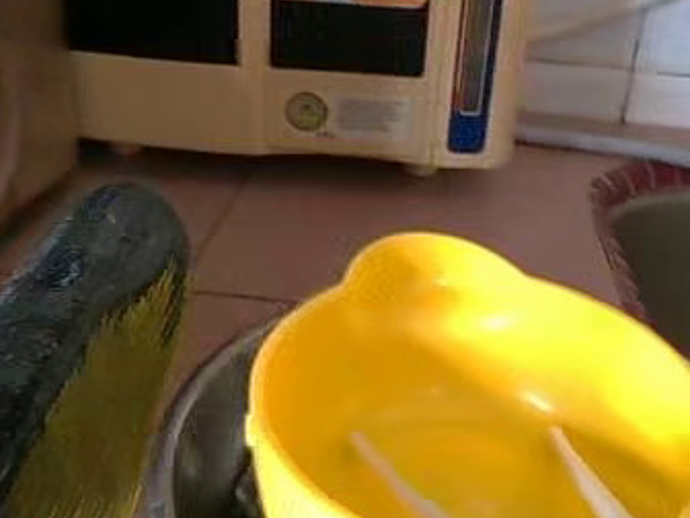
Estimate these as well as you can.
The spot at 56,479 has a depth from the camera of 2.7 inches.
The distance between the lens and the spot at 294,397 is 8.2 inches.
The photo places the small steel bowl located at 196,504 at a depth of 8.1 inches.
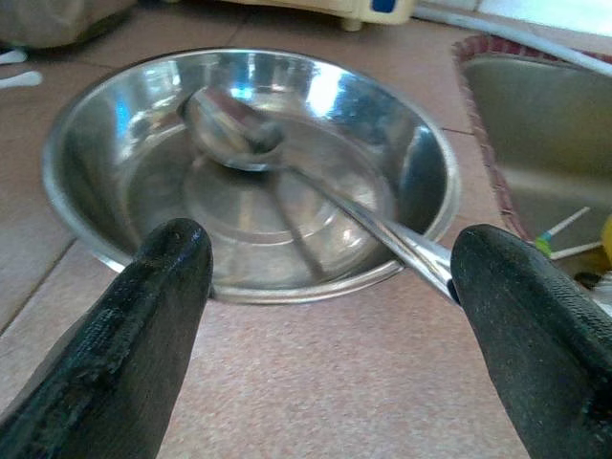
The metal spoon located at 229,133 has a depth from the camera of 7.5 inches.
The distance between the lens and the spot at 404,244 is 5.4 inches.
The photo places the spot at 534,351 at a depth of 2.7 inches.
